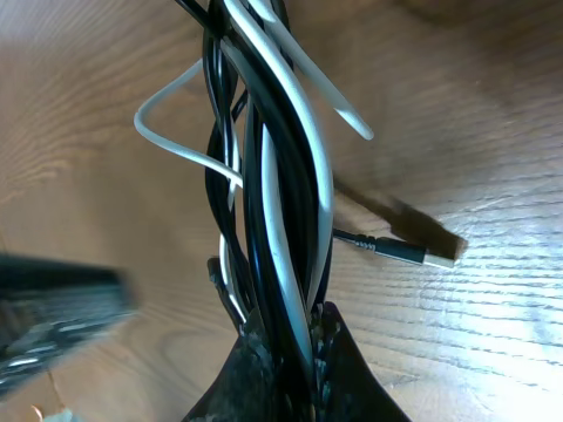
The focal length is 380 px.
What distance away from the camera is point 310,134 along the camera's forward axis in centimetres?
8.2

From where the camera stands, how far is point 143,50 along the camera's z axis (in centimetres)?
27.9

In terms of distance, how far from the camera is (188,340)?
0.354 meters

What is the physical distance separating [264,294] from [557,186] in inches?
4.65

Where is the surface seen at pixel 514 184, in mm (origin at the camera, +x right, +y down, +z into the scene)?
(88, -10, 142)

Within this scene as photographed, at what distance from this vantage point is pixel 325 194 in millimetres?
85

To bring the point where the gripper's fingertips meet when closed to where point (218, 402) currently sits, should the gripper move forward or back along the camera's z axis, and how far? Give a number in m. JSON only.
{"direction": "back", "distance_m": 0.038}

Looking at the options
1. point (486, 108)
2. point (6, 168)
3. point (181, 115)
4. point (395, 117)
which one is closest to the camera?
point (486, 108)

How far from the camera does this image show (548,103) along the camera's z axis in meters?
0.129

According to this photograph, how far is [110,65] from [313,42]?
0.209m

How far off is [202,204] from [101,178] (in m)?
0.166

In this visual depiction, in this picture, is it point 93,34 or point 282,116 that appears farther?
point 93,34

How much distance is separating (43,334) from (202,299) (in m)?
0.199

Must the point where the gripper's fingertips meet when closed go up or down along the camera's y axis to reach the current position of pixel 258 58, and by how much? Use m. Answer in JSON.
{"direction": "up", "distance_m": 0.068}

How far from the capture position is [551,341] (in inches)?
5.82

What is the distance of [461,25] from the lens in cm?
14.0

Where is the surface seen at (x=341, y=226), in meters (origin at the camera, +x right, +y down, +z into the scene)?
(0.032, 0.008, 0.201)

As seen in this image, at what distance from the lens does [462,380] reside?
7.00 inches

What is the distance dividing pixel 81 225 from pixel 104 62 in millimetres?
220

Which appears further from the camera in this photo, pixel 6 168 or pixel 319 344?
pixel 6 168

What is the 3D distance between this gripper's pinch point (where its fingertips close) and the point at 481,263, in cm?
10.5

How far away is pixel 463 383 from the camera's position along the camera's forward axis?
0.583ft

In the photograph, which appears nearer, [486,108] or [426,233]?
[486,108]

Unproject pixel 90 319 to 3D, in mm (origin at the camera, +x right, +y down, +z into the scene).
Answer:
(-59, 34, 119)

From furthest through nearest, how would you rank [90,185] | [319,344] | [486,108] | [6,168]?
[6,168], [90,185], [486,108], [319,344]

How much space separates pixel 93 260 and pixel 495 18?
470 mm

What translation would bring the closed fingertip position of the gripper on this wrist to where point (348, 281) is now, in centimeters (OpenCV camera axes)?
(3.6, 0.4, 11.3)
